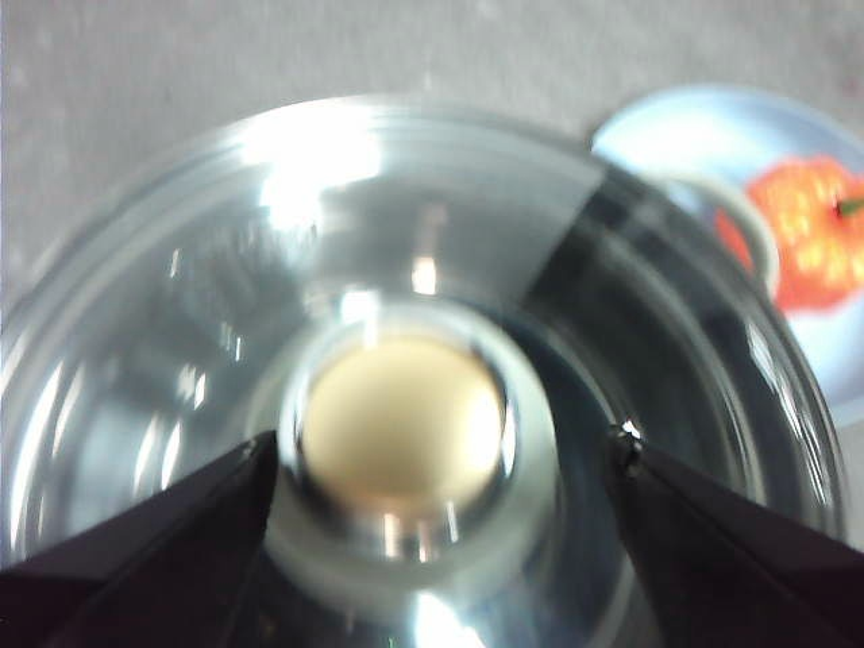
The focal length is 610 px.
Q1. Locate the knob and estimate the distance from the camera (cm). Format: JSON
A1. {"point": [404, 421], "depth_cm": 11}

